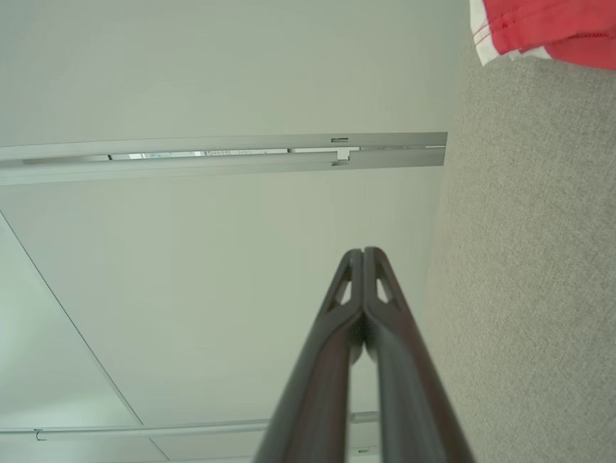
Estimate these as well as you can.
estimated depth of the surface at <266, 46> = 63.0cm
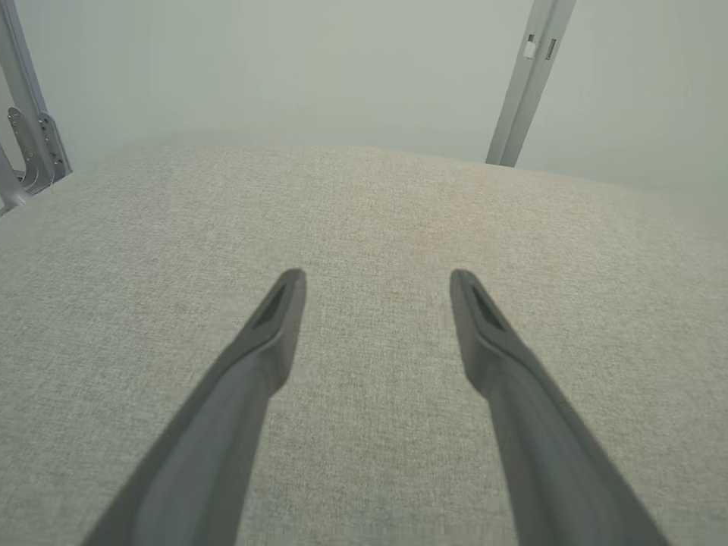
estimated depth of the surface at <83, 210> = 29.7cm
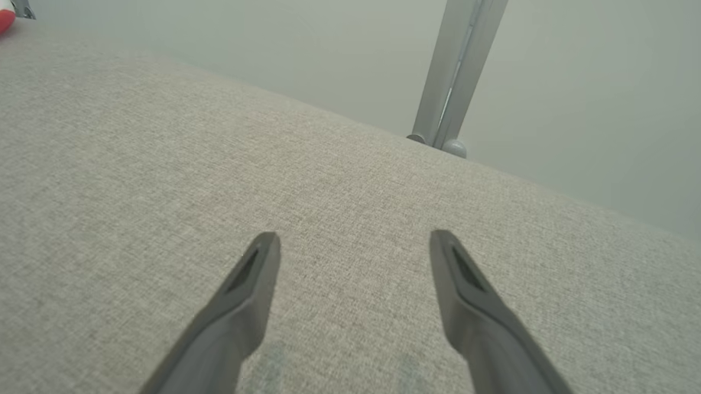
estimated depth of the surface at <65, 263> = 14.2cm
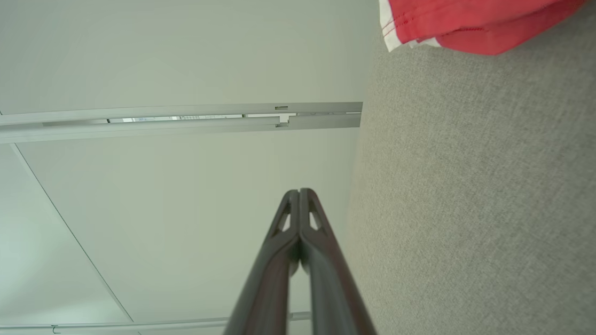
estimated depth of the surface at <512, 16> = 9.8cm
